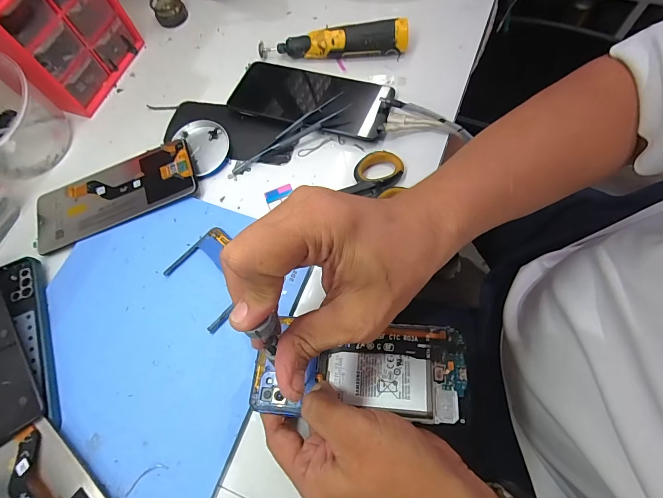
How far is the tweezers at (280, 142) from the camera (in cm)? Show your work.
Edge pixels: (232, 177), (348, 104)
Actual span across the view ≈ 13.9 cm
Span in pixels = sqrt((348 - 232)^2 + (177 - 104)^2) = 137 px
Focal length ≈ 350 px
Depth = focal length * actual span / span in pixels = 350 * 13.9 / 137 = 35.5 cm
